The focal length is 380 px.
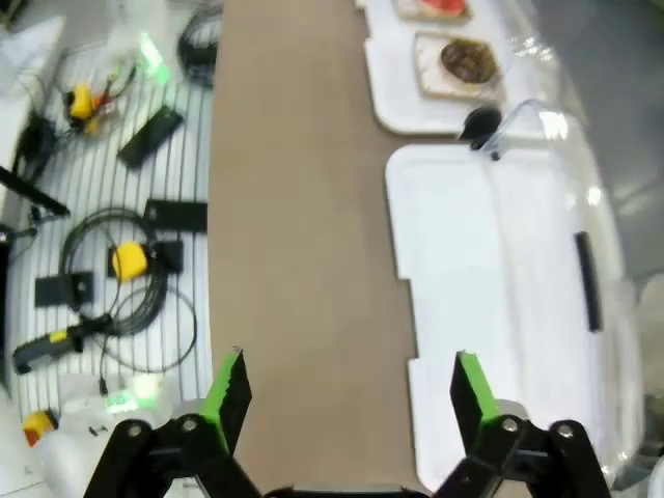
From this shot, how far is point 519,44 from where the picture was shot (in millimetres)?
386

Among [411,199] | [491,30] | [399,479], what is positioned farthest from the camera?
[491,30]

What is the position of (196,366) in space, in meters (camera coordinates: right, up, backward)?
(-0.227, -0.181, -0.583)

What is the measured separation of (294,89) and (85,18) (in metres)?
0.844

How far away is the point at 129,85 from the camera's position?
0.680 meters

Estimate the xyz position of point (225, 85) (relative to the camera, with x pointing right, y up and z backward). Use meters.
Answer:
(-0.169, 0.272, -0.537)

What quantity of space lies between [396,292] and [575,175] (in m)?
0.261

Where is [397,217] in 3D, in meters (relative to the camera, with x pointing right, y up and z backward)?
(0.083, 0.052, -0.476)

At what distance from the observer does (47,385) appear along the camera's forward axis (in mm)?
541

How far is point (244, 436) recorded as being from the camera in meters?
0.425

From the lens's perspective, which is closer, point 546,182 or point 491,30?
point 546,182

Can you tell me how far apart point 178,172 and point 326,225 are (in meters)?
0.349

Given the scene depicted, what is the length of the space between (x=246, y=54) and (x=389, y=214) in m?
0.358

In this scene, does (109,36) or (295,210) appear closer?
(295,210)

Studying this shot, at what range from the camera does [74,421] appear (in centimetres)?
44.8

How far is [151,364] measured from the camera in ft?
1.887

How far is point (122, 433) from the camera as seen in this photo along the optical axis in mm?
86

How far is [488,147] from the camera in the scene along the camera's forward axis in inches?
18.71

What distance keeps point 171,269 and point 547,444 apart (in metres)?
0.617

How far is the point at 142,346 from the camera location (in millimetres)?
582

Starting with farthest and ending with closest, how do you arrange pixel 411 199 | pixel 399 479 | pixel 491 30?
pixel 491 30
pixel 411 199
pixel 399 479

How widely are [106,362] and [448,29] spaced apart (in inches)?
33.51

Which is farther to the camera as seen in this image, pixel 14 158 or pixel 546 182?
pixel 14 158
